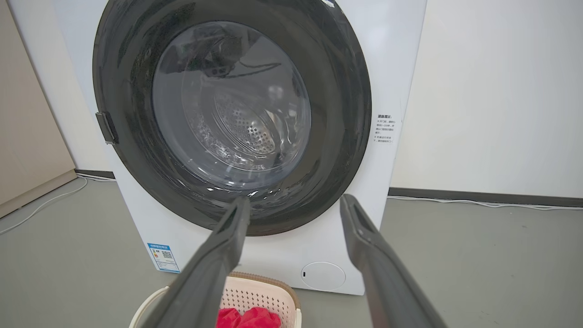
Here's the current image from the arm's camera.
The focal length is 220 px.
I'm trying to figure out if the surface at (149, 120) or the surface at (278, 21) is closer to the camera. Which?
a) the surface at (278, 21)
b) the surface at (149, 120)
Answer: a)
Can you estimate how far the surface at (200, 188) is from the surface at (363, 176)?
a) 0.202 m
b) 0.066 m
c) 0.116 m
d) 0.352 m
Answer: d)
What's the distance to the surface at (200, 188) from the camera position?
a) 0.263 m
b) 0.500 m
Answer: b)
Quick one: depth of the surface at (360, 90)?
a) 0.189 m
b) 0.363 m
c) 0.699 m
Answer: b)
